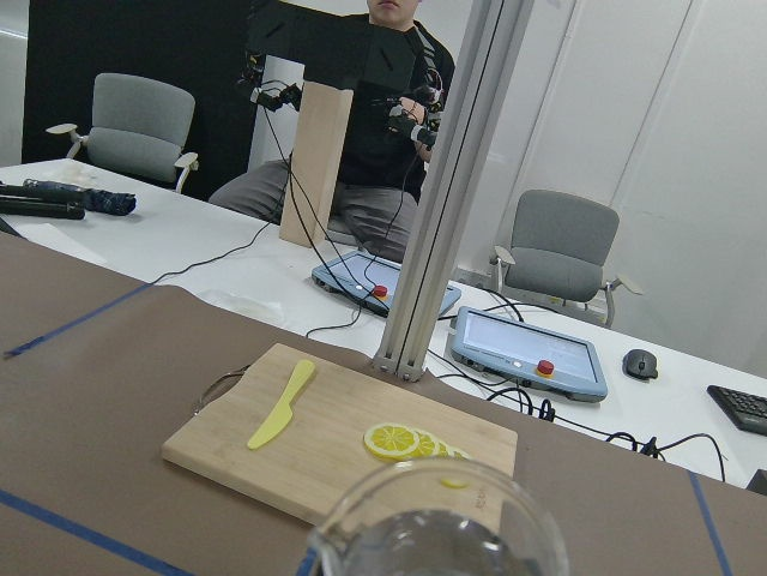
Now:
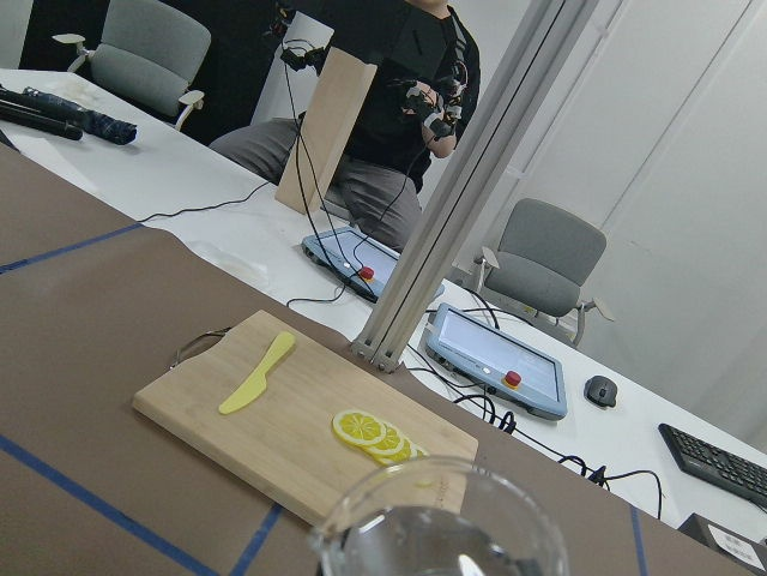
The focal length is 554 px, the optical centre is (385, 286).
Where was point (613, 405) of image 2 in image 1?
[654, 376]
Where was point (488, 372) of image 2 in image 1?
[519, 366]
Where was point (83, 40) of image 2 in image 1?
[75, 127]
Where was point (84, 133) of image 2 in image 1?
[86, 212]
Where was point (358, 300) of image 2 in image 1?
[377, 319]
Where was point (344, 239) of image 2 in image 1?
[352, 263]
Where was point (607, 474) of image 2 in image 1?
[659, 445]
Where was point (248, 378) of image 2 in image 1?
[273, 410]
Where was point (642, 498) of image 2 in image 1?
[701, 462]
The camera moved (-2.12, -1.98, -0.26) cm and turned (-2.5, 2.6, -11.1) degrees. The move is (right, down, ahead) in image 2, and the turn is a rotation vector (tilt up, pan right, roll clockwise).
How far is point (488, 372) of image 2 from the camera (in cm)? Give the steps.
Match in image 1: (519, 366)
Lens distortion: small
With the camera's turn undone = (519, 366) rotated by (2.5, -2.6, 11.1) degrees = (477, 362)
Disparity in x = 477 - 488 = -11 px
Pixels from centre = 477 - 385 = 92 px
Depth = (focal length · move right - pixels from centre · move ahead) / disparity = (554 · (-2.12) - 92 · (-0.26)) / (-11) = (-1174.48 - (-23.92)) / (-11) = -1150.56 / (-11) = 104.6 cm
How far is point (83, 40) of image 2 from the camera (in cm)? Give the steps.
Match in image 1: (75, 127)
Lens distortion: small
With the camera's turn undone = (75, 127) rotated by (2.5, -2.6, 11.1) degrees = (77, 34)
Disparity in x = 77 - 83 = -6 px, too small to triangulate
Depth ≈ 231.4 cm
